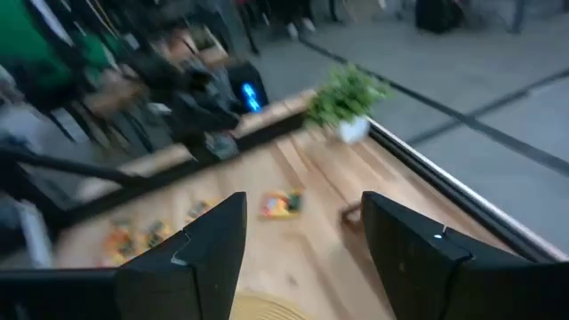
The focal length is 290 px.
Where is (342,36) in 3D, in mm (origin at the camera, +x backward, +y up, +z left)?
(-4045, 1734, -850)

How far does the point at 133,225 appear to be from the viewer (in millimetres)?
620

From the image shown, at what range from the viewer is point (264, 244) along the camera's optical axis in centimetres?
48.8

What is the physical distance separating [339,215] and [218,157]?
35.2 cm

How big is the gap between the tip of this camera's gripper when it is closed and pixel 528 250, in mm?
393

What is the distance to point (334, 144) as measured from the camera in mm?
659

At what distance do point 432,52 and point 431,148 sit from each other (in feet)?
5.23

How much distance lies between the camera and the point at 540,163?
4.848ft

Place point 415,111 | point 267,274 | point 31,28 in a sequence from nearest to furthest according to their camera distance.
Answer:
point 267,274 < point 31,28 < point 415,111

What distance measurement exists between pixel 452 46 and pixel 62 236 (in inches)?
133.87

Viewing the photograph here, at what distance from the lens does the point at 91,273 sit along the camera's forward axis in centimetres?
3.5

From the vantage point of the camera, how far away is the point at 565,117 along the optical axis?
1.69 meters

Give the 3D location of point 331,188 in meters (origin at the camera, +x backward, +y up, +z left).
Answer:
(-0.553, -0.055, -0.093)

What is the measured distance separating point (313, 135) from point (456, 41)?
3070 millimetres

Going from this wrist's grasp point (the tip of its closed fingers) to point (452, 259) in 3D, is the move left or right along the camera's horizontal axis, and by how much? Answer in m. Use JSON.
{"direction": "right", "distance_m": 0.025}

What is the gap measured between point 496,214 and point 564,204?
1.30 m

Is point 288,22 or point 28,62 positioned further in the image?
point 288,22

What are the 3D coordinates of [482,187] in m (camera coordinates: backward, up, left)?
(-1.458, -0.141, -1.019)

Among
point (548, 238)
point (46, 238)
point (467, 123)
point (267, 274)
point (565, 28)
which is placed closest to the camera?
point (267, 274)

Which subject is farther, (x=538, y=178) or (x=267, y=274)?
(x=538, y=178)

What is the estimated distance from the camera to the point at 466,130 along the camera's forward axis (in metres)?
1.84

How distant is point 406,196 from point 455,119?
1.79m

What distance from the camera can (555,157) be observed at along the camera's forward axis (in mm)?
1480

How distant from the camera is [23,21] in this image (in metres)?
1.37

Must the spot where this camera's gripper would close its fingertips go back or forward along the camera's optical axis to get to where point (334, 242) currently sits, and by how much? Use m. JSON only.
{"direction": "forward", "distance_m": 0.347}

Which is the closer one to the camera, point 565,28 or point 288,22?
point 565,28

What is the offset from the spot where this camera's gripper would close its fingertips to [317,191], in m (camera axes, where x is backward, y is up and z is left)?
(-0.445, -0.043, -0.058)
